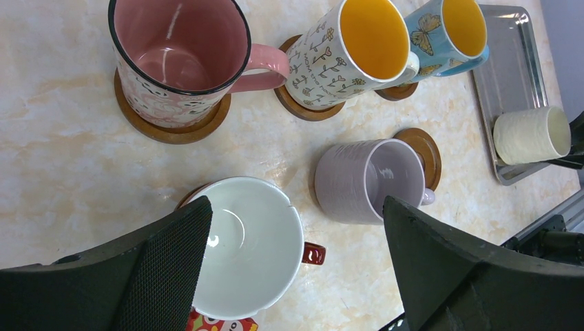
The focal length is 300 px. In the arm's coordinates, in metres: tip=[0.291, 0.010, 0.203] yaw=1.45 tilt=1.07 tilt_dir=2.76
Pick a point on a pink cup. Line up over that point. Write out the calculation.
Pink cup: pixel (185, 49)
Spot straight below the gripper: (226, 206)
Error right in the picture ≈ -0.048 m
Error up in the picture ≈ 0.151 m
Picture right, in the arm's axes = (cos(yaw), sin(yaw)) = (cos(1.45), sin(1.45)) = (0.121, 0.993)
Picture up, in the arm's axes = (-sin(yaw), cos(yaw)) = (-0.993, 0.121)
Move = error right · picture right + error up · picture up = -0.048 · (0.121, 0.993) + 0.151 · (-0.993, 0.121) = (-0.156, -0.029) m
Goal = tip + move = (0.291, 0.010) + (-0.156, -0.029) = (0.135, -0.019) m
Length of the move = √((-0.156)² + (-0.029)²) = 0.159 m
Lined up before moving (within 0.02 m)? 0.159 ≥ 0.02, so no
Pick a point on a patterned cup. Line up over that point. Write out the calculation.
Patterned cup: pixel (335, 78)
Spot straight below the gripper: (226, 206)
Error right in the picture ≈ 0.084 m
Error up in the picture ≈ 0.121 m
Picture right, in the arm's axes = (cos(yaw), sin(yaw)) = (cos(1.45), sin(1.45)) = (0.121, 0.993)
Picture up, in the arm's axes = (-sin(yaw), cos(yaw)) = (-0.993, 0.121)
Move = error right · picture right + error up · picture up = 0.084 · (0.121, 0.993) + 0.121 · (-0.993, 0.121) = (-0.110, 0.098) m
Goal = tip + move = (0.291, 0.010) + (-0.110, 0.098) = (0.181, 0.108) m
Length of the move = √((-0.110)² + 0.098²) = 0.147 m
Lined up before moving (within 0.02 m)? 0.147 ≥ 0.02, so no
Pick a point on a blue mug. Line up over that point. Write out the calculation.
Blue mug: pixel (445, 34)
Spot straight below the gripper: (226, 206)
Error right in the picture ≈ 0.212 m
Error up in the picture ≈ 0.188 m
Picture right, in the arm's axes = (cos(yaw), sin(yaw)) = (cos(1.45), sin(1.45)) = (0.121, 0.993)
Picture up, in the arm's axes = (-sin(yaw), cos(yaw)) = (-0.993, 0.121)
Move = error right · picture right + error up · picture up = 0.212 · (0.121, 0.993) + 0.188 · (-0.993, 0.121) = (-0.161, 0.233) m
Goal = tip + move = (0.291, 0.010) + (-0.161, 0.233) = (0.130, 0.243) m
Length of the move = √((-0.161)² + 0.233²) = 0.283 m
Lined up before moving (within 0.02 m)? 0.283 ≥ 0.02, so no
